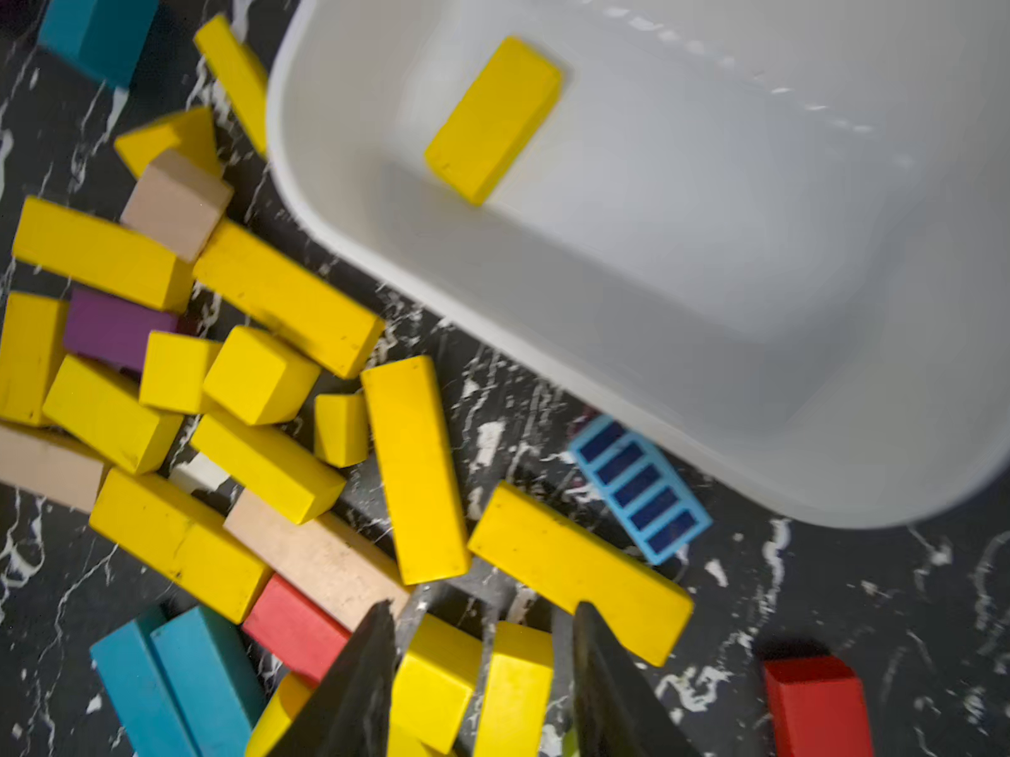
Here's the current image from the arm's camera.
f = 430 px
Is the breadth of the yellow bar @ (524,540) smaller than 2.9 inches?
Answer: yes
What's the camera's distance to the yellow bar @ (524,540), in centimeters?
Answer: 18.0 centimeters
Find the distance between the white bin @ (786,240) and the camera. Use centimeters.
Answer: 17.9 centimeters
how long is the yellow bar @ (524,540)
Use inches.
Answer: 3.6 inches
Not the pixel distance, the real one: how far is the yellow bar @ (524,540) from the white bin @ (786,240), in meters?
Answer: 0.162 meters
